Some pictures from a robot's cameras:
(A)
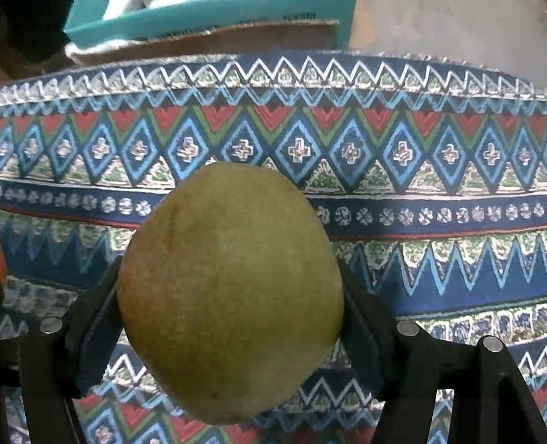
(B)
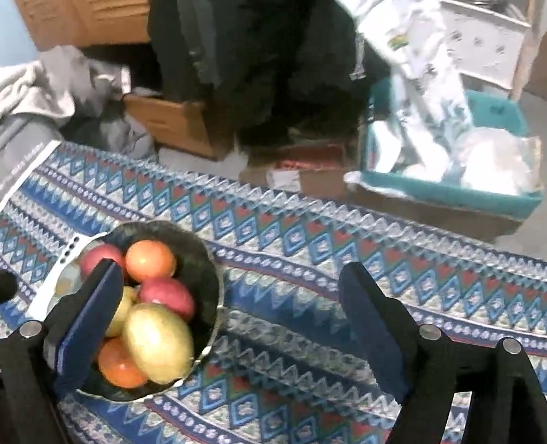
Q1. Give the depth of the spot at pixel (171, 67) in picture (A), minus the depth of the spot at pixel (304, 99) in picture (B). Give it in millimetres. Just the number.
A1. -442

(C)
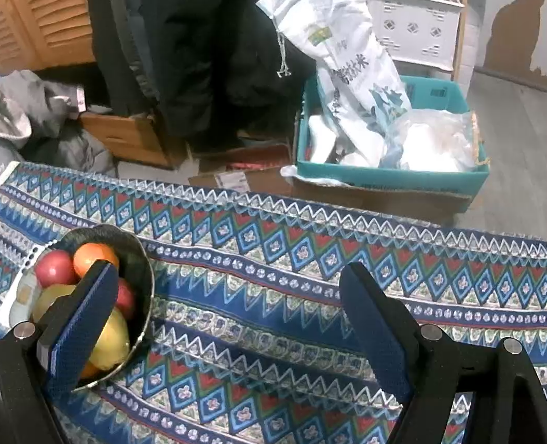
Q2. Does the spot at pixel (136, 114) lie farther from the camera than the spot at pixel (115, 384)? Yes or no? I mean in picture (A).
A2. yes

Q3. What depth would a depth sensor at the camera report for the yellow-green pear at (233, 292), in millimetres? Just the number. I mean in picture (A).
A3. 74

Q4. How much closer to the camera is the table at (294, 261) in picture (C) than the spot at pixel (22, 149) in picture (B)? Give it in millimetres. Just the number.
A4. 119

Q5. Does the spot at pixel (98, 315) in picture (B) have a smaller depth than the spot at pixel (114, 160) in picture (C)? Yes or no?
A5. yes

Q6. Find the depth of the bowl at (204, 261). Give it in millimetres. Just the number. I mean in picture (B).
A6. 368

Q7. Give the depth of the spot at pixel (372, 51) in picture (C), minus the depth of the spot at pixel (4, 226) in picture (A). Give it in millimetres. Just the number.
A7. 347

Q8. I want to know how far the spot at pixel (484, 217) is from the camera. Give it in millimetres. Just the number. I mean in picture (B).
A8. 476

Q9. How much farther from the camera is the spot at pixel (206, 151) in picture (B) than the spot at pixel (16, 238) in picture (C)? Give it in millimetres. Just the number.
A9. 499

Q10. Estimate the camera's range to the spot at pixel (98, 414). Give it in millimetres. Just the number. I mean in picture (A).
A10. 167

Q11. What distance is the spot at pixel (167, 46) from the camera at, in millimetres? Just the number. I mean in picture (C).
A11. 474

